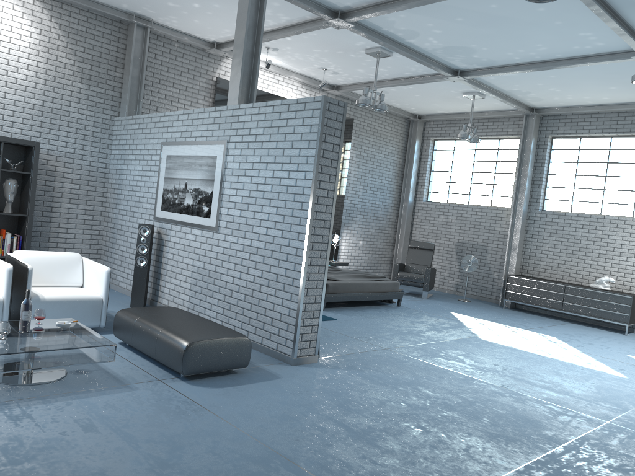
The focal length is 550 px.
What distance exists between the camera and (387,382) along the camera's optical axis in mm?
4932

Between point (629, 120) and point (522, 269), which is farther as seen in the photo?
point (522, 269)

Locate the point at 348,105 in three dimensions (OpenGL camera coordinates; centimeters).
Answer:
(65, 279, -1160)

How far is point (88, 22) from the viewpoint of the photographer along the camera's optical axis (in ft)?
25.6

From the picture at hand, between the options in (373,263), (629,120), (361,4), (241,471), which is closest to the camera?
(241,471)

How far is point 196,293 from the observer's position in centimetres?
635

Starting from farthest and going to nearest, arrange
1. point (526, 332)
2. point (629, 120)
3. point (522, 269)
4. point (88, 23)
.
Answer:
point (522, 269) > point (629, 120) > point (526, 332) > point (88, 23)

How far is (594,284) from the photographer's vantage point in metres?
9.91

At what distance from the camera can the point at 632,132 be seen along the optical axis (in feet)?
32.2

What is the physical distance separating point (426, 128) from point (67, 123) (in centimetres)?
809

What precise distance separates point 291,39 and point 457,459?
22.0 ft

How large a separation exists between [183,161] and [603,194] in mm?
7835

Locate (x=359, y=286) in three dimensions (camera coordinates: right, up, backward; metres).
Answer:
(0.68, -0.77, -8.74)

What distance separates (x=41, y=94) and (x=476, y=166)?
28.5 ft

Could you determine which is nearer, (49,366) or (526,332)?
(49,366)

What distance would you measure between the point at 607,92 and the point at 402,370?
6.67 meters

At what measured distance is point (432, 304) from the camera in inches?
402

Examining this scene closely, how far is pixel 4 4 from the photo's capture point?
23.2 feet

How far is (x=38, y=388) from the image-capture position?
380 centimetres

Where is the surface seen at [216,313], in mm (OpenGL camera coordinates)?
(-1106, -834, -6034)

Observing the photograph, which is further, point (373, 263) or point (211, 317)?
point (373, 263)

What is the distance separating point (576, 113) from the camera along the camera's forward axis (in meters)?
10.4

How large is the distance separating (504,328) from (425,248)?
331 centimetres
